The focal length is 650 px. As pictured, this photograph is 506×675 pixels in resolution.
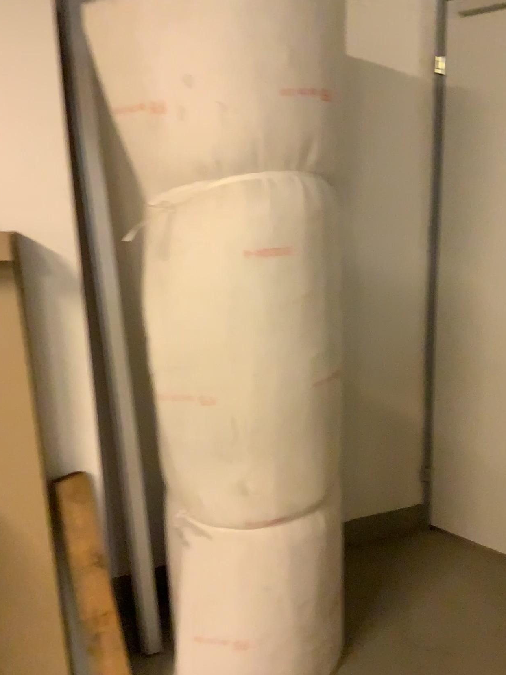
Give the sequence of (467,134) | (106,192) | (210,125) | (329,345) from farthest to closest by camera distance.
(467,134), (106,192), (329,345), (210,125)

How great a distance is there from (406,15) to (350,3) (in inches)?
9.3

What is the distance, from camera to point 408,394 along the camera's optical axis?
272 centimetres

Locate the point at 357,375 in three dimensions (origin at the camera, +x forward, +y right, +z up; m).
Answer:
(2.59, 0.42, -0.15)

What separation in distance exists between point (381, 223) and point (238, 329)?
3.59ft

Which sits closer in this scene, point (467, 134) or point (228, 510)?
point (228, 510)

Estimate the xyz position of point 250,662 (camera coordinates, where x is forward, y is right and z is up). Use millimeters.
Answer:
(1872, -8, -943)

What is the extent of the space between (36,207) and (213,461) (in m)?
0.84

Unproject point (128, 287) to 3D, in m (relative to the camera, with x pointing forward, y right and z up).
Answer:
(2.18, -0.41, 0.17)

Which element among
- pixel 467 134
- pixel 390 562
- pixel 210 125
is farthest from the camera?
pixel 390 562

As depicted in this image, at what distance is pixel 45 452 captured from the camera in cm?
186

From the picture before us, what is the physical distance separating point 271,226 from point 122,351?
870 millimetres

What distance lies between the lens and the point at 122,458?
7.25ft

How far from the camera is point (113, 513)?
84.2 inches

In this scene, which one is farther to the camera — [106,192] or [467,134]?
[467,134]

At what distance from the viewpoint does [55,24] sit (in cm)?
186

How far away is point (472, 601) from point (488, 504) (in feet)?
1.32

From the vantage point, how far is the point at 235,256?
1.59 meters

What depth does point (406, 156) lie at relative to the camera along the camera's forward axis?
2467 millimetres

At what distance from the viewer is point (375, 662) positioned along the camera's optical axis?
80.8 inches

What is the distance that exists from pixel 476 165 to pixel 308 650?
173 centimetres

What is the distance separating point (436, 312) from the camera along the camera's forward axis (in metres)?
2.57

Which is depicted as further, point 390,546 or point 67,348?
point 390,546
